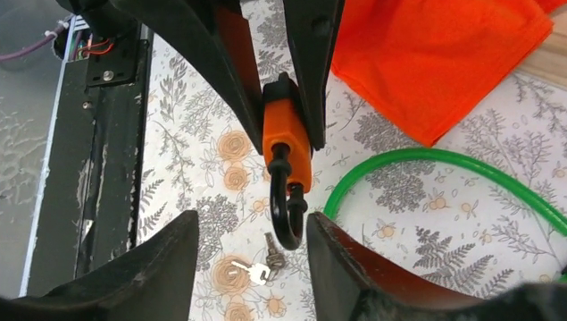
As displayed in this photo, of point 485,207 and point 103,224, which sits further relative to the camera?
point 103,224

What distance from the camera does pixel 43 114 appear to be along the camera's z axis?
1.643 ft

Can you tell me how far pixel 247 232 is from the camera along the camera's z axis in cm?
40.8

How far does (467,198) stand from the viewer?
1.304 feet

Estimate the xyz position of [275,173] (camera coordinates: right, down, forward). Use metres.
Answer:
(-0.004, 0.005, 0.162)

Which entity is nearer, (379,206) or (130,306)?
(130,306)

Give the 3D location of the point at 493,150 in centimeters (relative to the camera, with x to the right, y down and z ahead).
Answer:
(21.6, -1.0, 41.4)

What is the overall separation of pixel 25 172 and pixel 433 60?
51.5 cm

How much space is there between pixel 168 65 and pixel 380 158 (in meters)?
0.302

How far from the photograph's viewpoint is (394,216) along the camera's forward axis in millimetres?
398

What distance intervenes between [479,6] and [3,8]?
691 millimetres

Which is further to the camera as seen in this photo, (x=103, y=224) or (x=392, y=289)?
(x=103, y=224)

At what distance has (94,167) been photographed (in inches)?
18.10

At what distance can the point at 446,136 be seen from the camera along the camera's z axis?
16.78 inches

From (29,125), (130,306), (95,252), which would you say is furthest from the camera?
(29,125)

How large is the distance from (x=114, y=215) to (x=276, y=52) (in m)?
0.282

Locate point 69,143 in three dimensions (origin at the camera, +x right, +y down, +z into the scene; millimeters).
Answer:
(-275, -22, 476)

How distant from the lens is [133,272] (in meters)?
0.085

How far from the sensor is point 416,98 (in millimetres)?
443

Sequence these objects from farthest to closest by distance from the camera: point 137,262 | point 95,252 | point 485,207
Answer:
point 95,252 > point 485,207 > point 137,262

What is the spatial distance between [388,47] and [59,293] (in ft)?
1.498

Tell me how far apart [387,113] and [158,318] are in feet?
1.278

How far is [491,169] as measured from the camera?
39.7 centimetres
